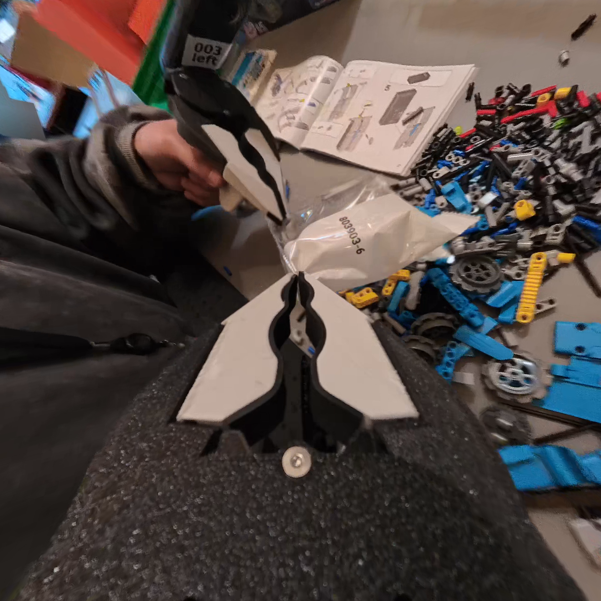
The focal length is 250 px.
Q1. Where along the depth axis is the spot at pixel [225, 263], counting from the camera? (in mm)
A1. 434 mm

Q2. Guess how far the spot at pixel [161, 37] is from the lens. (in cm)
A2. 62.1 cm

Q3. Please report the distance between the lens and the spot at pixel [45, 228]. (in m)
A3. 0.309 m

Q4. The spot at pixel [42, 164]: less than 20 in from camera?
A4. Yes

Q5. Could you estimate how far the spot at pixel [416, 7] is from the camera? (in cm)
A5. 32.4 cm

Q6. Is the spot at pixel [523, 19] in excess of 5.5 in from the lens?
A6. Yes

